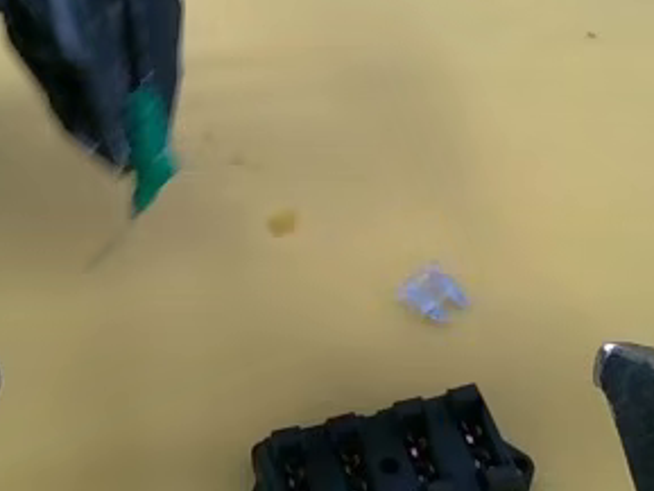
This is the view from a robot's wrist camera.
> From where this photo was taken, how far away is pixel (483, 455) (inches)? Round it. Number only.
9
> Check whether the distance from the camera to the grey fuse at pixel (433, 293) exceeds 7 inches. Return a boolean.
true
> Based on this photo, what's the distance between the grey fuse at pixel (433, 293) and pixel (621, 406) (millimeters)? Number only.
196
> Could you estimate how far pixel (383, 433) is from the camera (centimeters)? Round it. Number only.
24
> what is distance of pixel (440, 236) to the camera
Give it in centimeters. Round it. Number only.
32
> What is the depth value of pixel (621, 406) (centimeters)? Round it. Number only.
10
